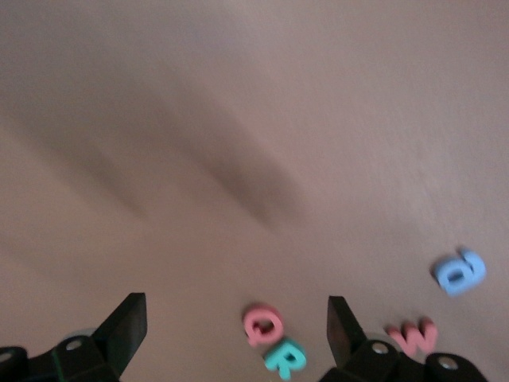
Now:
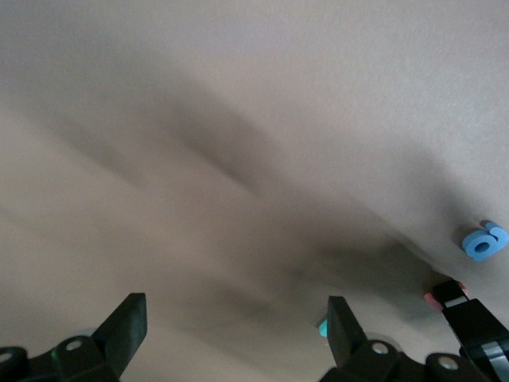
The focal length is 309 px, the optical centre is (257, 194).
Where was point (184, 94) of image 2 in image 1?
[149, 57]
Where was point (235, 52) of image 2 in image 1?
[209, 18]
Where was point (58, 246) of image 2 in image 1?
out of view
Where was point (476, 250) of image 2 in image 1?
[451, 283]
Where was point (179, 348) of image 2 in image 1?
hidden
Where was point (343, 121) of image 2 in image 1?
[317, 111]
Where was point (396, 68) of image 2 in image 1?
[376, 60]
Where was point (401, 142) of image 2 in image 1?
[376, 144]
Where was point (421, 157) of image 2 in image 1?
[396, 164]
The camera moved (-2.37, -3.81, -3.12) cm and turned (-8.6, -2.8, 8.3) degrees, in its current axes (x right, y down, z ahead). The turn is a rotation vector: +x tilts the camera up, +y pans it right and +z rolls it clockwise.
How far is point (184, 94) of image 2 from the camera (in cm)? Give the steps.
In image 1: (149, 57)
Lens distortion: small
With the camera's turn undone = (149, 57) rotated by (8.6, 2.8, -8.3) degrees = (135, 18)
Disparity in y = 18 − 94 = -76 px
Pixels from centre = 18 − 194 = -176 px
Depth = (focal length × move down − pixels from centre × move ahead) ÷ disparity = (309 × (-3.81) − (-176) × (-3.12)) ÷ (-76) = (-1177.29 − 549.12) ÷ (-76) = -1726.41 ÷ (-76) = 22.7 cm
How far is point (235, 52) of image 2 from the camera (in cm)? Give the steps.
In image 1: (209, 18)
Lens distortion: small
With the camera's turn undone = (209, 18) rotated by (8.6, 2.8, -8.3) degrees = (189, -39)
Disparity in y = -39 − 52 = -91 px
Pixels from centre = -39 − 194 = -233 px
Depth = (focal length × move down − pixels from centre × move ahead) ÷ disparity = (309 × (-3.81) − (-233) × (-3.12)) ÷ (-91) = (-1177.29 − 726.96) ÷ (-91) = -1904.25 ÷ (-91) = 20.9 cm
